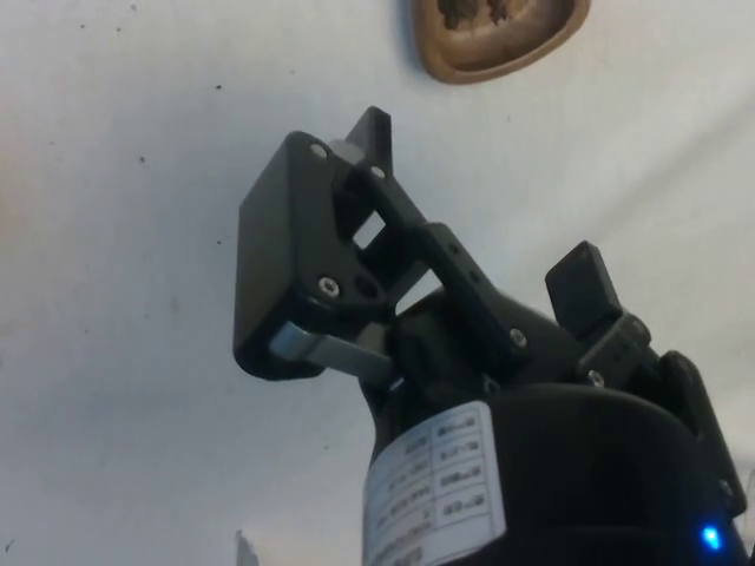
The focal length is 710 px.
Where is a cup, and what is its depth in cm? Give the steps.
Position in the image: (500, 34)
Endpoints: (415, 42), (563, 42)
Size in pixels = 563 − 415 = 148 px
Actual size ≈ 6.5 cm
Distance from the camera = focal length × actual size / size in pixels = 710 × 6.5 / 148 = 31.2 cm
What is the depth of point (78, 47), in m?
0.30
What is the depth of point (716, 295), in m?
0.46
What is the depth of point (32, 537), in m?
0.49
